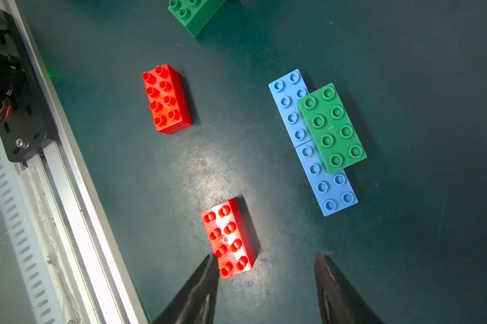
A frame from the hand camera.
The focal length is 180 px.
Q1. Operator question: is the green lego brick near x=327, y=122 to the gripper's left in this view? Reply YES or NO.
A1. NO

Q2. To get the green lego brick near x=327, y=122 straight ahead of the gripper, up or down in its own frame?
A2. Up

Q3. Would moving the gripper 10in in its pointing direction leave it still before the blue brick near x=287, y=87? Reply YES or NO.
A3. NO

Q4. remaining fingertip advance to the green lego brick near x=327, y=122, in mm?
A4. 91mm

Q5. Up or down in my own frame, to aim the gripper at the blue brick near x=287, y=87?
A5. Up

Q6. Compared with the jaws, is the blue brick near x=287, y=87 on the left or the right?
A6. Right

